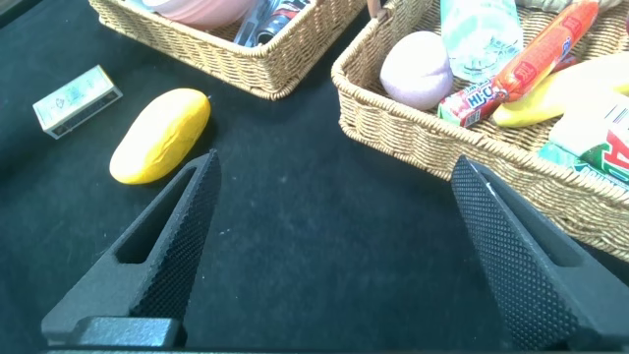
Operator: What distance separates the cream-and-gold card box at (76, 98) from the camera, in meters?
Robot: 0.393
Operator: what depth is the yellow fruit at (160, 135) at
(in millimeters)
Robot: 307
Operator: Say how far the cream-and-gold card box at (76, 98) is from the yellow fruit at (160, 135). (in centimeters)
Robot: 18.0
